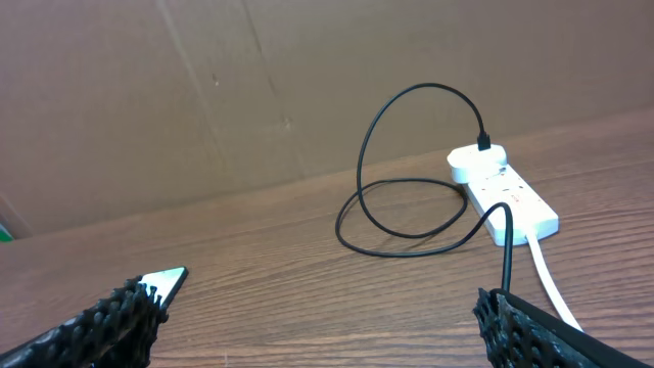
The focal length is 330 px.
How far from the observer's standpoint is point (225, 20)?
1.810 feet

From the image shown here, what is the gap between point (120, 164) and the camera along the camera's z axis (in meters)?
0.719

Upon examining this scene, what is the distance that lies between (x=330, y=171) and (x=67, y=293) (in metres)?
0.483

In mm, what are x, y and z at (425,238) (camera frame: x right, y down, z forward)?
(122, 67, 398)

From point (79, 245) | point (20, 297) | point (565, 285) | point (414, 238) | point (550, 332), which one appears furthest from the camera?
point (79, 245)

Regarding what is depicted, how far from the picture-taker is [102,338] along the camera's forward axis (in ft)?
0.231

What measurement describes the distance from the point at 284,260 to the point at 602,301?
12.89 inches

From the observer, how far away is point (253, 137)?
0.643m

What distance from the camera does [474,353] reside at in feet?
0.854

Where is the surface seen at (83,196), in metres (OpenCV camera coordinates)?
(-0.571, 0.034, 0.780)

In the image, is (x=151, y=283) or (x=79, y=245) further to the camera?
(x=79, y=245)

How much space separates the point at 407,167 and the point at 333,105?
170 millimetres

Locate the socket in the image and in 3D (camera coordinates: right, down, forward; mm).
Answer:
(516, 198), at (221, 19, 378)

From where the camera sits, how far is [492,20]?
50.7 cm

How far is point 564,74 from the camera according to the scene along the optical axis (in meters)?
0.531

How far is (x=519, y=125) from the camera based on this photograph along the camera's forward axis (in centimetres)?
57.4

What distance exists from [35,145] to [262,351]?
2.475 ft

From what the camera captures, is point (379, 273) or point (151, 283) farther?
point (151, 283)
